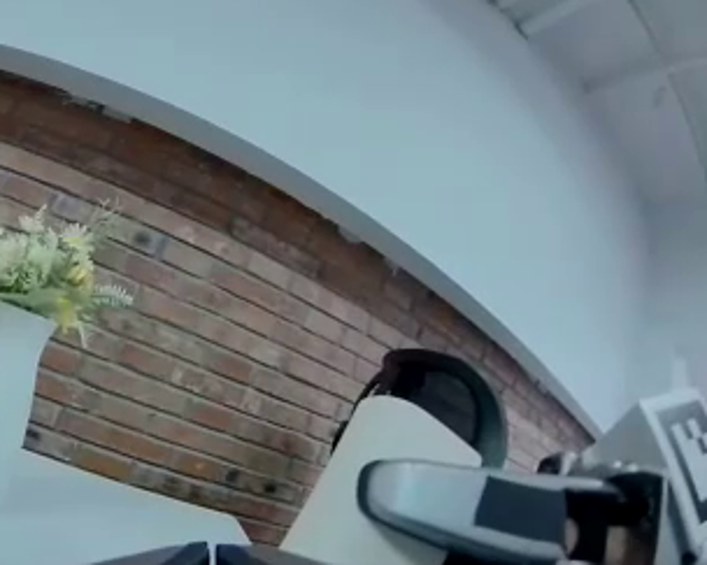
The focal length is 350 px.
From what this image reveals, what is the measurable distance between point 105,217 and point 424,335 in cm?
90.0

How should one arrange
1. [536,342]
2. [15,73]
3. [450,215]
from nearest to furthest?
1. [15,73]
2. [450,215]
3. [536,342]

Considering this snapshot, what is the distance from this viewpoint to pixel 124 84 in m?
0.552

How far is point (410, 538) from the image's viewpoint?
11.8 centimetres

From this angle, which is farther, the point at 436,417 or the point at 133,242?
the point at 133,242

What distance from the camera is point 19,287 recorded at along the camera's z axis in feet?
0.757

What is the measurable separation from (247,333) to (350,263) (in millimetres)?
332

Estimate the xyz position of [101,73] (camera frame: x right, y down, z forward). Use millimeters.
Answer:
(-419, -428, 527)

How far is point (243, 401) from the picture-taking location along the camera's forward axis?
0.726 m

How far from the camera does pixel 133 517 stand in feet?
1.174

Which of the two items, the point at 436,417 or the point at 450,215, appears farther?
the point at 450,215

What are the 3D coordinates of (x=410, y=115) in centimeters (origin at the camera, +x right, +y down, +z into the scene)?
(16.3, -43.4, 96.7)

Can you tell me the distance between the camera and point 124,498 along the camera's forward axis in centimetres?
39.6

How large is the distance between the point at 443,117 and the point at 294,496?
1.098 meters

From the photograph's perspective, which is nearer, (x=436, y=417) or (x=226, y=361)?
(x=436, y=417)

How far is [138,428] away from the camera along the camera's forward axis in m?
0.577

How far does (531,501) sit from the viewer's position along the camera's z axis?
119 millimetres

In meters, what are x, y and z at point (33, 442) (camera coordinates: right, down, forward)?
(-0.607, 0.296, 0.440)

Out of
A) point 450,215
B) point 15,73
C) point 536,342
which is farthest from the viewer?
point 536,342

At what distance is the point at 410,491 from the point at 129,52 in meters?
0.819

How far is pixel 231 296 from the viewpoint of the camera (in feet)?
2.447

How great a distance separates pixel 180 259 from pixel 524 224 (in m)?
1.076

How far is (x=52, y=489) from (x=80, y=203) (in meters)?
0.566
